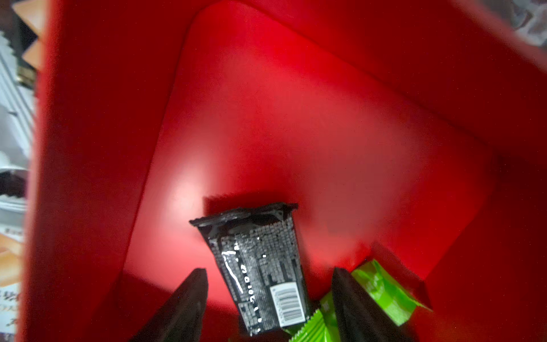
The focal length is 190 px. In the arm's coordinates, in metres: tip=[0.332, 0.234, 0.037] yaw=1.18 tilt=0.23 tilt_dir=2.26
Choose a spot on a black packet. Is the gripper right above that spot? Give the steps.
Black packet: at (249, 238)
Where the gripper would land: (268, 269)
Gap right in the picture ≈ -0.009 m
Gap up in the picture ≈ 0.018 m
Picture right, in the arm's axes = (cos(yaw), sin(yaw)) = (cos(1.18), sin(1.18)) = (0.381, 0.925)
Picture up, in the arm's axes = (-sin(yaw), cos(yaw)) = (-0.925, 0.381)
Move = gap right · picture right + gap up · picture up = -0.009 · (0.381, 0.925) + 0.018 · (-0.925, 0.381) = (-0.020, -0.001) m
Goal = tip + move = (0.332, 0.234) + (-0.020, -0.001) = (0.312, 0.233) m
Length of the move = √((-0.020)² + (-0.001)²) = 0.02002 m
Lined up (within 0.02 m)? 0.02002 ≥ 0.02, so no
